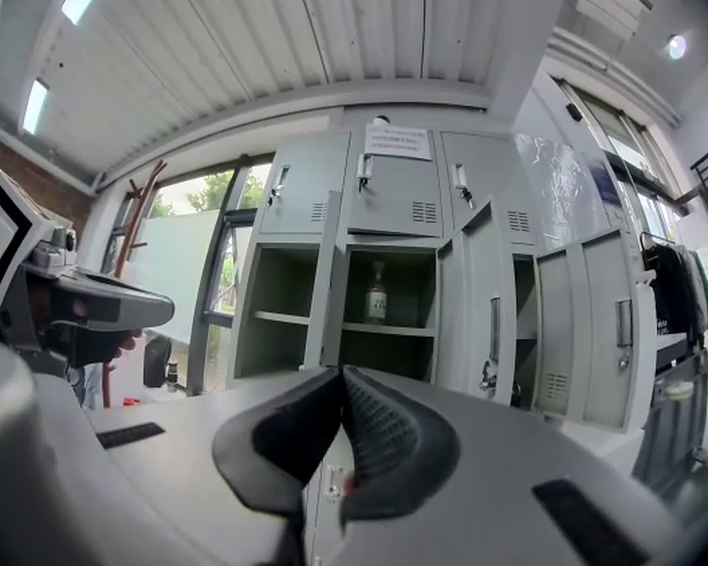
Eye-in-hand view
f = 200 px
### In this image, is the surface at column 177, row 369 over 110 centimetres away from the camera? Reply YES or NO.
YES

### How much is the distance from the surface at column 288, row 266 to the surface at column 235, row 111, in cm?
approx. 178.2 centimetres

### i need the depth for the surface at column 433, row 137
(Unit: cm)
approx. 58.8 centimetres

